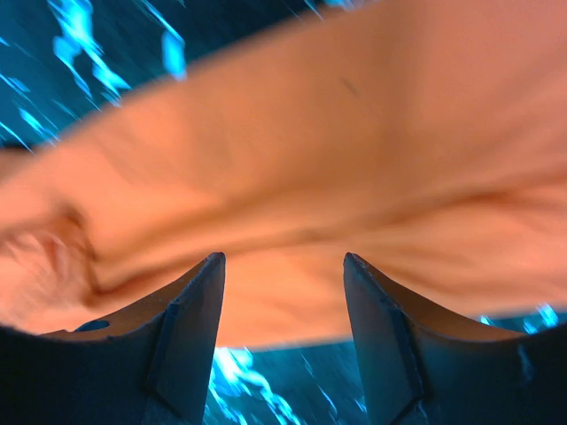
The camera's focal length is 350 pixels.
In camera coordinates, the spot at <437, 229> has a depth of 201 mm.
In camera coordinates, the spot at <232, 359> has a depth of 291 mm.
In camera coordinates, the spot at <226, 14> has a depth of 157 mm.
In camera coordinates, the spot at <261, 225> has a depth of 195 mm.
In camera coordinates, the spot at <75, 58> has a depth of 173 mm.
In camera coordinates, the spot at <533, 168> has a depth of 174 mm.
